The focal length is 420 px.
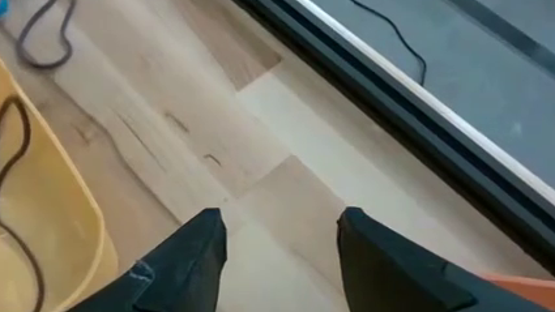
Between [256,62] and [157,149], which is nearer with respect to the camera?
[157,149]

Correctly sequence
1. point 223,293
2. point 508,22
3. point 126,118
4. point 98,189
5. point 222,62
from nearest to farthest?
point 223,293
point 98,189
point 126,118
point 222,62
point 508,22

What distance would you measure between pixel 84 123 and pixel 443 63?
52.86 inches

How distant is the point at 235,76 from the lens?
274mm

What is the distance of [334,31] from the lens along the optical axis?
26.9 cm

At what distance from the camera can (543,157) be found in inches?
49.77

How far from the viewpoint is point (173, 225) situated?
228 mm

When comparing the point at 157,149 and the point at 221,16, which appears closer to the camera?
the point at 157,149

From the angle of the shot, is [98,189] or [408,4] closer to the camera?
[98,189]

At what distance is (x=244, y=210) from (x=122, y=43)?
145 millimetres

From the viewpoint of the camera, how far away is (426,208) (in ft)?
0.790

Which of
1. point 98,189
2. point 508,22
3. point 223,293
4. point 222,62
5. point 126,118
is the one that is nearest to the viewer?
point 223,293

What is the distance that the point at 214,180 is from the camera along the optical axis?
0.791 ft

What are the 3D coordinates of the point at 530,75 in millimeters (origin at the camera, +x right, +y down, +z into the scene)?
(796, -255, 1391)

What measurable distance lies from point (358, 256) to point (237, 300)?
136 mm

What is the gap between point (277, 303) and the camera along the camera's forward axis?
21.4 centimetres

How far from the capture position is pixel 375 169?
250 mm

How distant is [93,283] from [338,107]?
0.172 meters

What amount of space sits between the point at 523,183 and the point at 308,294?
12.6 cm

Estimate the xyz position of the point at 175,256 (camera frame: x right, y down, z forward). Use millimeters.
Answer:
(-19, 18, 76)

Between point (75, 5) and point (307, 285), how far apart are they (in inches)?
9.75

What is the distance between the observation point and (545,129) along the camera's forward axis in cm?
130.4

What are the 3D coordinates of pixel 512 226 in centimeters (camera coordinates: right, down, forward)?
(12.3, 3.7, 23.2)
